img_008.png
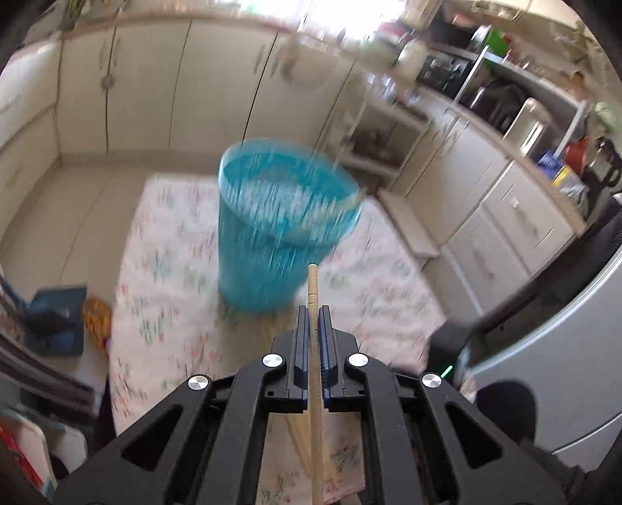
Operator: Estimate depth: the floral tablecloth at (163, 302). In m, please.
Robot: The estimated depth of the floral tablecloth at (163, 302) from the camera is 0.234 meters.
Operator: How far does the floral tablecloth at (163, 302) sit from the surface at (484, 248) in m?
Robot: Taking depth into account, the surface at (484, 248) and the floral tablecloth at (163, 302) are 0.922 meters apart.
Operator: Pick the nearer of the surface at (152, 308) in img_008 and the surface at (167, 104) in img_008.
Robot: Of the surface at (152, 308) in img_008 and the surface at (167, 104) in img_008, the shallower in depth is the surface at (152, 308) in img_008.
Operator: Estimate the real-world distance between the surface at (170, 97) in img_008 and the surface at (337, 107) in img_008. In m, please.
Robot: A string stretched from the surface at (170, 97) in img_008 to the surface at (337, 107) in img_008 would measure 0.778 meters.
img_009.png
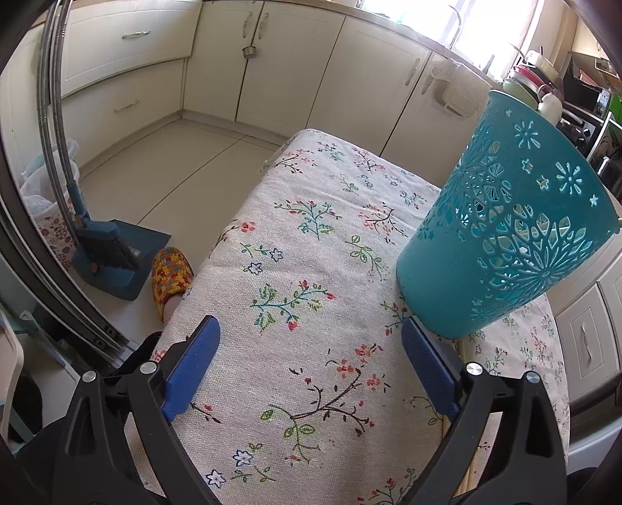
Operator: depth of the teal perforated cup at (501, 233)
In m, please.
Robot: The depth of the teal perforated cup at (501, 233) is 0.095 meters.
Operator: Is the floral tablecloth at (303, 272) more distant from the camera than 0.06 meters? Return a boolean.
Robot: True
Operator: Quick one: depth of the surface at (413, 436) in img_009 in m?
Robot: The surface at (413, 436) in img_009 appears at a camera distance of 0.104 meters.
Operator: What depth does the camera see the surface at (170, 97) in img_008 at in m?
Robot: The surface at (170, 97) in img_008 sits 0.755 meters from the camera.
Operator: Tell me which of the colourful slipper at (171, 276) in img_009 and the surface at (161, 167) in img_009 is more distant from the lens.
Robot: For the colourful slipper at (171, 276) in img_009 versus the surface at (161, 167) in img_009, the deeper object is the surface at (161, 167) in img_009.
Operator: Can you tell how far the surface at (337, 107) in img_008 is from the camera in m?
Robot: The distance between the lens and the surface at (337, 107) in img_008 is 0.979 meters.
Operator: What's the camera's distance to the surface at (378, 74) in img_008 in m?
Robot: The estimated depth of the surface at (378, 74) in img_008 from the camera is 0.837 meters.
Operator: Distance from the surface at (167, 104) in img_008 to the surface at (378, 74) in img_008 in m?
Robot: The vector from the surface at (378, 74) in img_008 to the surface at (167, 104) in img_008 has a length of 0.963 meters.
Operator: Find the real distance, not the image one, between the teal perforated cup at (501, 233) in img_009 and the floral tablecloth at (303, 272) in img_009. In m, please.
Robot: The floral tablecloth at (303, 272) in img_009 lies at a distance from the teal perforated cup at (501, 233) in img_009 of about 0.124 meters.
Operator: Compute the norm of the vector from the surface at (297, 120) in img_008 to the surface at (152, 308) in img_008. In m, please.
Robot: Straight-line distance, the surface at (297, 120) in img_008 to the surface at (152, 308) in img_008: 1.057 meters.
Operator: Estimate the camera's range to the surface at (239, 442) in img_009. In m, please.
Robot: The depth of the surface at (239, 442) in img_009 is 0.082 meters.
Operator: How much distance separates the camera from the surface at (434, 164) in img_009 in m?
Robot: The surface at (434, 164) in img_009 appears at a camera distance of 0.947 meters.
